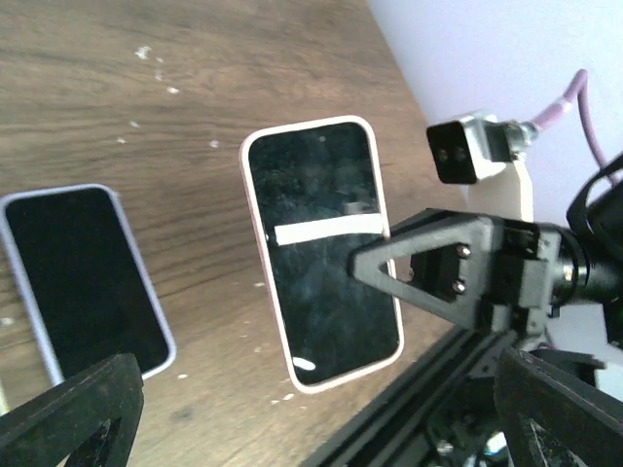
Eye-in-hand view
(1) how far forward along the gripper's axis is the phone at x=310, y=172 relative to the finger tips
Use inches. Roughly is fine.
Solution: 5
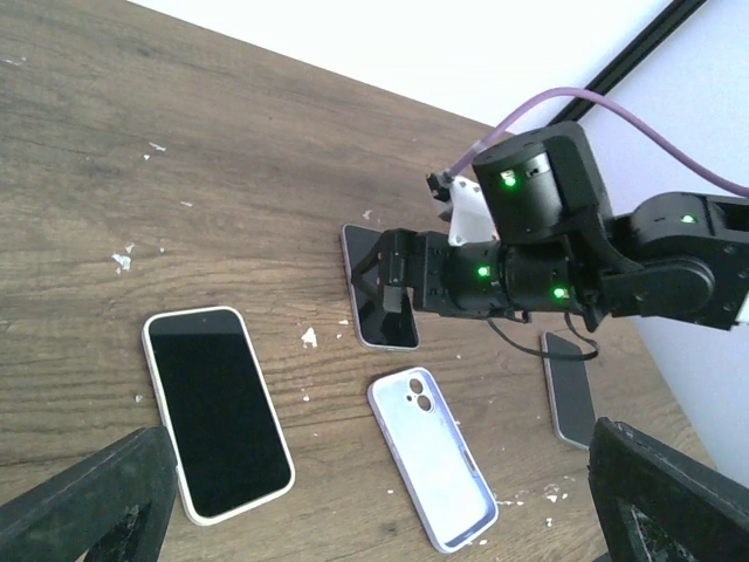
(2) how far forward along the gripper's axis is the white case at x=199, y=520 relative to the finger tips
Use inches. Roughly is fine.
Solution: 5
